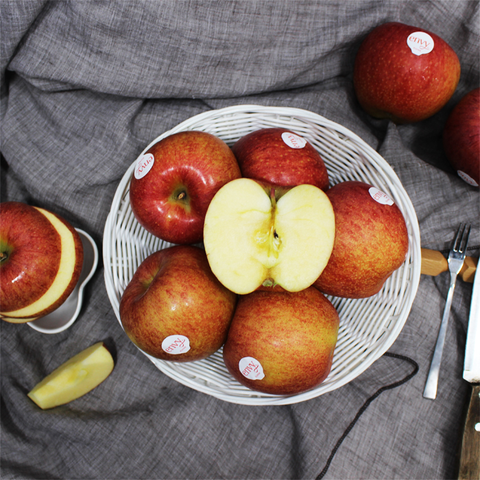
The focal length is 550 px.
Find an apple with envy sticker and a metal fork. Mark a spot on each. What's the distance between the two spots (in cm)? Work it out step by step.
Apple with envy sticker: pixel (176, 305), depth ~ 35.1 cm
Metal fork: pixel (441, 339), depth ~ 43.4 cm
Offset in the image plane ~ 20.1 cm
Depth offset = 43.4 - 35.1 = 8.3 cm
Straight-line distance = sqrt(offset in the image plane**2 + depth offset**2) = sqrt(20.1**2 + 8.3**2) = 21.7 cm
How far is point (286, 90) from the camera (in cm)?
46.5
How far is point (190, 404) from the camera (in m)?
0.449
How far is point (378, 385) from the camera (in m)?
0.441
